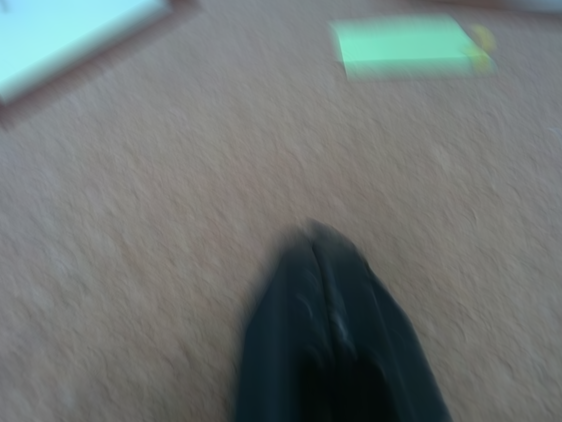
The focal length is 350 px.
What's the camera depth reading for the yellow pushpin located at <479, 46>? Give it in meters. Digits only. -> 0.169
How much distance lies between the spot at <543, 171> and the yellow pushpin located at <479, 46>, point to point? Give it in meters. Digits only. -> 0.082
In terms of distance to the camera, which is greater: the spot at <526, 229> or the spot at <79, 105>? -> spot at <79, 105>
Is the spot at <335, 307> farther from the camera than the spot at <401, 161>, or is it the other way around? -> spot at <401, 161>
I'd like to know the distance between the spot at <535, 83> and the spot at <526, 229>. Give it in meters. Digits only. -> 0.094
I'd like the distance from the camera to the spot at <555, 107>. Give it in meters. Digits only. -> 0.148
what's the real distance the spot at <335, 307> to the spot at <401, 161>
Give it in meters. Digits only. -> 0.085
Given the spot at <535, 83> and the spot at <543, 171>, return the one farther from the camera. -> spot at <535, 83>
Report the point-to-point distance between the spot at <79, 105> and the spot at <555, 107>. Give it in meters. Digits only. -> 0.222
